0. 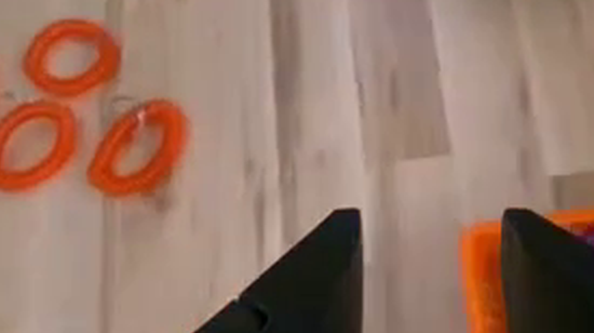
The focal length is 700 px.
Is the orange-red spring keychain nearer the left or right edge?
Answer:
left
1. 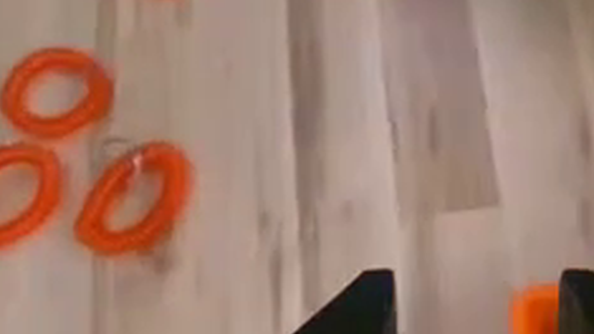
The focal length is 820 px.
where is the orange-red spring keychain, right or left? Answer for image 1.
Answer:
left
